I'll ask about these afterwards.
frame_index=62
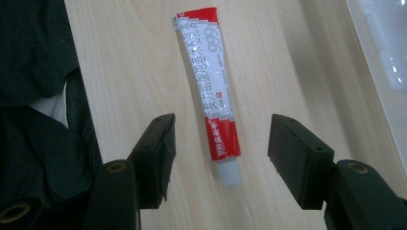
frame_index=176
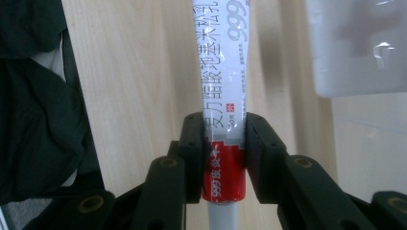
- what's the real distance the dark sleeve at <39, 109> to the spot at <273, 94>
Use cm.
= 29.0
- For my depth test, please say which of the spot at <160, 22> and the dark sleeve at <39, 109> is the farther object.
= dark sleeve at <39, 109>
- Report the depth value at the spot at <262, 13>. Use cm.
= 17.3
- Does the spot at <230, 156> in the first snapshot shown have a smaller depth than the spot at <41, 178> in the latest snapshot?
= Yep.
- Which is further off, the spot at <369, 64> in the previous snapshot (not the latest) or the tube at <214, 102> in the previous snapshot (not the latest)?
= spot at <369, 64> in the previous snapshot (not the latest)
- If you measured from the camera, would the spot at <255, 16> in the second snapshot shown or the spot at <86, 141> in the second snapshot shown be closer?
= spot at <255, 16> in the second snapshot shown
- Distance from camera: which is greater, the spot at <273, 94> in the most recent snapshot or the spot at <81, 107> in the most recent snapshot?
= spot at <81, 107> in the most recent snapshot
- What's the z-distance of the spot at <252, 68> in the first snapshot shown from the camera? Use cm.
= 15.9
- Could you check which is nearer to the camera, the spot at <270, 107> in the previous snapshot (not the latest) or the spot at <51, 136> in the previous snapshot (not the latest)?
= spot at <270, 107> in the previous snapshot (not the latest)
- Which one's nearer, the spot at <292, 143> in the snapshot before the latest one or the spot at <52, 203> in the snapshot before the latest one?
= spot at <292, 143> in the snapshot before the latest one
